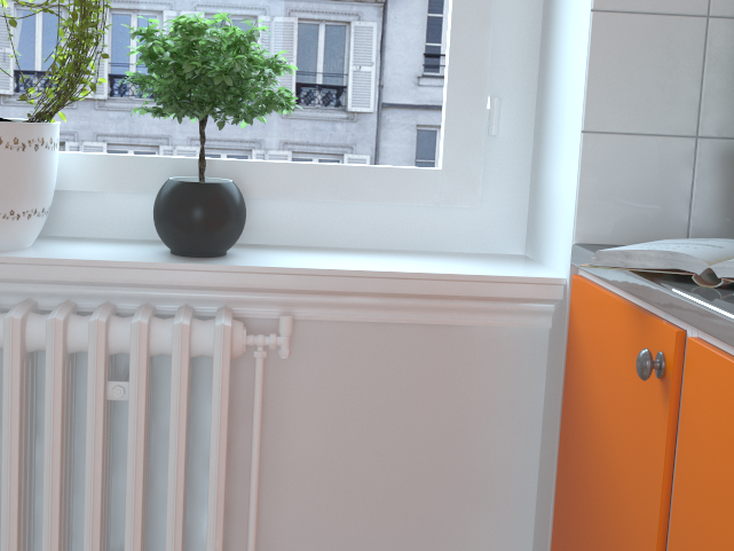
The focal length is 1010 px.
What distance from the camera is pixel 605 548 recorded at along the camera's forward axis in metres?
1.46

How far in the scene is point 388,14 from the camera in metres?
1.79

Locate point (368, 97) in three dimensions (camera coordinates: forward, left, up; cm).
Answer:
(181, 0, 32)

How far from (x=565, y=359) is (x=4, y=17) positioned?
112 centimetres

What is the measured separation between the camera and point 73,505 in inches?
67.1

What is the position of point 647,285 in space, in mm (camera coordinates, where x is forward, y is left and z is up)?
(1332, -359, -12)

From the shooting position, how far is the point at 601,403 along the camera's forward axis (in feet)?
4.88

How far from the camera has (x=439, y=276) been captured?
5.37 ft

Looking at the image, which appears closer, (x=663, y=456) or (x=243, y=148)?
(x=663, y=456)

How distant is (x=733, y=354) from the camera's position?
3.70 feet

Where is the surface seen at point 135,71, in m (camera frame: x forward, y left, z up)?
(1.76, 0.41, 0.36)

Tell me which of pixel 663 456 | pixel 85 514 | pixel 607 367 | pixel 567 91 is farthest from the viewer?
pixel 567 91

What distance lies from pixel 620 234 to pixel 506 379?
12.3 inches

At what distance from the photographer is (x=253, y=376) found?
170 cm

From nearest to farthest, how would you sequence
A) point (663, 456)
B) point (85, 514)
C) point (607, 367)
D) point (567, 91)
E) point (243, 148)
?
point (663, 456) → point (607, 367) → point (85, 514) → point (567, 91) → point (243, 148)

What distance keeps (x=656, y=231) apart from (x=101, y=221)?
95 cm

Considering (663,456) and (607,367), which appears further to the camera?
(607,367)

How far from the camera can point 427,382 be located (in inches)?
68.3

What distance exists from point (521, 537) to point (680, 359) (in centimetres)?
66

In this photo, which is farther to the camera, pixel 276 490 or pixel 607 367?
pixel 276 490

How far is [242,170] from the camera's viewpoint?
180 centimetres

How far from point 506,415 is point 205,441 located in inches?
20.2

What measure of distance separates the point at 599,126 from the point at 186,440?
2.66 feet
